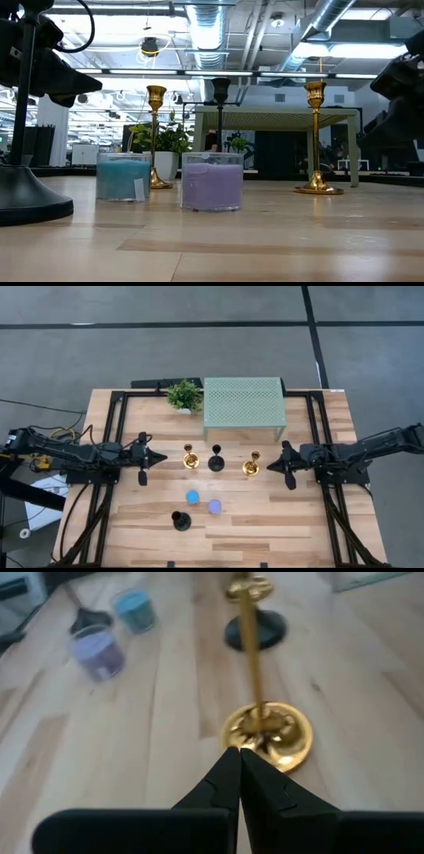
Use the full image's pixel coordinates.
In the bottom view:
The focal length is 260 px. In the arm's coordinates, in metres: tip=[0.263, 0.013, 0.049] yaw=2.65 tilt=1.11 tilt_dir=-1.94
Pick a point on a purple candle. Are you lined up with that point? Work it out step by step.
Purple candle: pixel (96, 653)
Where the gripper would land if it went straight down: (258, 815)
Gap right in the image ≈ -0.149 m
Gap up in the image ≈ 0.170 m
Image right, in the arm's axes = (cos(yaw), sin(yaw)) = (cos(2.65), sin(2.65)) = (-0.882, 0.472)
Image up, in the arm's axes = (-sin(yaw), cos(yaw)) = (-0.472, -0.882)
Move = gap right × image right + gap up × image up = -0.149 × (-0.882, 0.472) + 0.170 × (-0.472, -0.882) = (0.051, -0.220) m
Target = tip + move = (0.263, 0.013) + (0.051, -0.220) = (0.314, -0.207) m
Length of the move = √(0.051² + (-0.220)²) = 0.226 m
Lined up (within 0.02 m)? 0.226 ≥ 0.02, so no
